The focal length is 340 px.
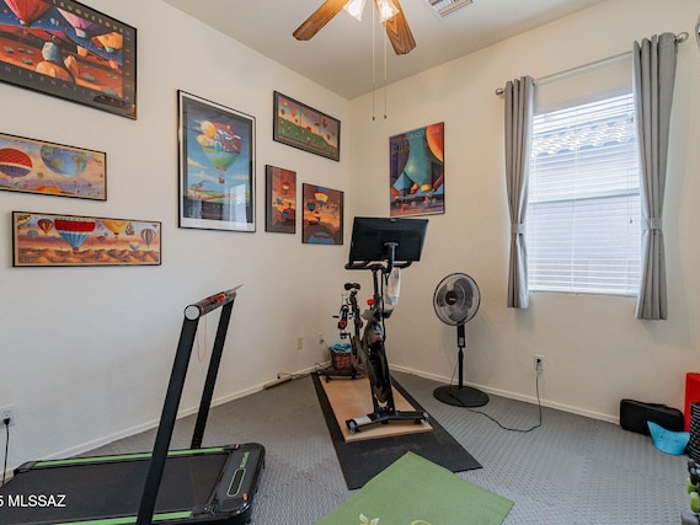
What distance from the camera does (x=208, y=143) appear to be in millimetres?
2794

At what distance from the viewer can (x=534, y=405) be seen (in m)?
2.85

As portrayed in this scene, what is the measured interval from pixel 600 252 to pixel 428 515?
7.39 ft

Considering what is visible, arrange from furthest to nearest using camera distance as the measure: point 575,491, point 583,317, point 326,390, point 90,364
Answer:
point 326,390, point 583,317, point 90,364, point 575,491

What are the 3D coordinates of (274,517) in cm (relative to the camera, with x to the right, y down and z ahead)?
(-36, 123, 163)

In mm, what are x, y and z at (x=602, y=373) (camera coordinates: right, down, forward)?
(1942, 854, 2591)

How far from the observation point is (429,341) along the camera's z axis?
11.6ft

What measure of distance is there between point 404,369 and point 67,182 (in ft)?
10.9

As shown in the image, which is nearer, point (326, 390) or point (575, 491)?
point (575, 491)

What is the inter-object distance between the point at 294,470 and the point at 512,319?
2158mm

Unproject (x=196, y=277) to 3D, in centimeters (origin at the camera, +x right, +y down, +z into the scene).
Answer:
(-126, 12, 276)

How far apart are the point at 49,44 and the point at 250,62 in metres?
1.49

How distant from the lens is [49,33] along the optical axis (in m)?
2.05

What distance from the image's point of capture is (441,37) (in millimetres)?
2956

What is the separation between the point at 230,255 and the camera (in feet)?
9.80

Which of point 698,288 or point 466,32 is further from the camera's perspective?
point 466,32

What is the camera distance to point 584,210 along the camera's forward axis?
2.67 metres

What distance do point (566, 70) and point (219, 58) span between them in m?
2.86

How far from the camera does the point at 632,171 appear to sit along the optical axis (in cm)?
246

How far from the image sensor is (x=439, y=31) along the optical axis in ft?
9.44

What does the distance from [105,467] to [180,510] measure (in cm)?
65

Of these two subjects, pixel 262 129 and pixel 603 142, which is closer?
pixel 603 142

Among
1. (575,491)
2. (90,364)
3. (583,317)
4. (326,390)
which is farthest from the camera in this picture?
(326,390)
